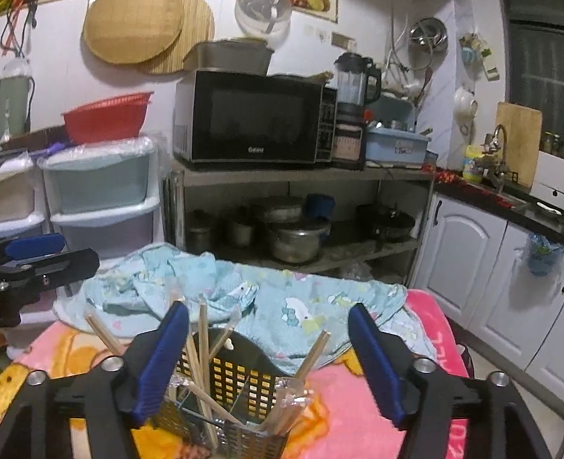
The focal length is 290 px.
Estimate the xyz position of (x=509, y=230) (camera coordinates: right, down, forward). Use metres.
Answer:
(0.981, -0.003, 0.938)

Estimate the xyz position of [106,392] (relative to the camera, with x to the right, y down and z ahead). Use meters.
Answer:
(-0.048, 0.045, 0.058)

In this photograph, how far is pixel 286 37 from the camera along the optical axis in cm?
105.4

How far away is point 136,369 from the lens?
7.2cm

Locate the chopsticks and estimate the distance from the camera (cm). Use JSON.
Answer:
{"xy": [203, 358], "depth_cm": 27.1}

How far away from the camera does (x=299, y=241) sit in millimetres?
991

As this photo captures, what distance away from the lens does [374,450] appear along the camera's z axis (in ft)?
0.913

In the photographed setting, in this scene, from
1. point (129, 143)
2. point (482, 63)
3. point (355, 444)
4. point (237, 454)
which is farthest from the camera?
point (482, 63)

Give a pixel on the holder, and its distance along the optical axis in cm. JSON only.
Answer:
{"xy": [238, 400], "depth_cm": 26.1}

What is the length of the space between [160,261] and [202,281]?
6.43 inches

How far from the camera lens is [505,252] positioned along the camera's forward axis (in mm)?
959

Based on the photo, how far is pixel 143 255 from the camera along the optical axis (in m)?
0.671

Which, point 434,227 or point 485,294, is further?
point 434,227

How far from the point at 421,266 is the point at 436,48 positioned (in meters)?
1.246

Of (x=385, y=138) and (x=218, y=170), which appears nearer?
(x=218, y=170)

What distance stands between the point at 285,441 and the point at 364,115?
1.029 meters

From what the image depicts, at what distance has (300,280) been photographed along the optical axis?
67.6 centimetres

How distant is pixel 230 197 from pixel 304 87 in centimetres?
58.6

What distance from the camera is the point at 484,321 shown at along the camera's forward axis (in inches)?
41.97
